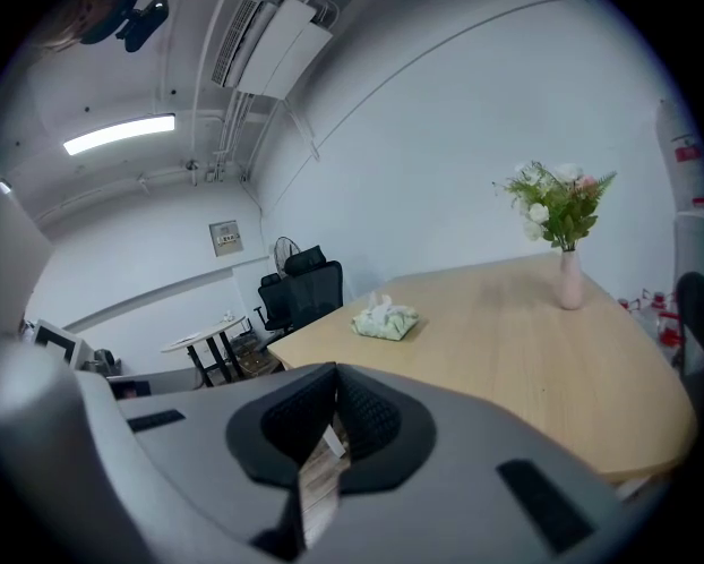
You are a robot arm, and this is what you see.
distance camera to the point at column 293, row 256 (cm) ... 129.5
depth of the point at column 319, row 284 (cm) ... 123.7
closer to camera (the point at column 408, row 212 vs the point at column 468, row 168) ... point at column 468, row 168
